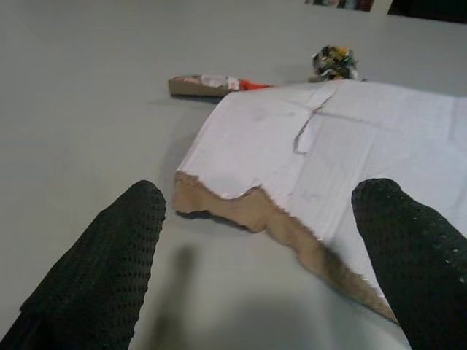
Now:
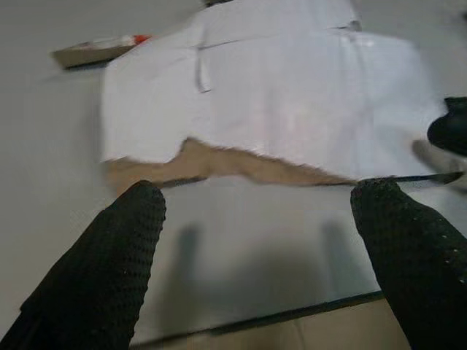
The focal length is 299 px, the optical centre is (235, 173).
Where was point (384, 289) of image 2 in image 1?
on the gripper
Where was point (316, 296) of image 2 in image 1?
out of view
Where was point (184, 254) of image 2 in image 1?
[255, 316]
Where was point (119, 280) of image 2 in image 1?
on the gripper
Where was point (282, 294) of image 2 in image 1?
out of view
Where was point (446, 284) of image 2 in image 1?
on the gripper
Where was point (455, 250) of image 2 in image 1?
on the gripper
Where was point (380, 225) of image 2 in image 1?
on the gripper
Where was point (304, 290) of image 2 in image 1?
out of view
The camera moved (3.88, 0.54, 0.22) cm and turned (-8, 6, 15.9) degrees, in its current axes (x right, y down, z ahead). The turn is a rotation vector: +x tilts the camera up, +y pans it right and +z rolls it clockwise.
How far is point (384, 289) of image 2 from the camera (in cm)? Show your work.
Same point in image 1: it moves with the camera, so can't triangulate
Estimated depth ≈ 7.8 cm
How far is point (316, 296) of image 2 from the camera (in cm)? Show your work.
Same point in image 1: out of view, so can't triangulate
Estimated depth ≈ 15.4 cm
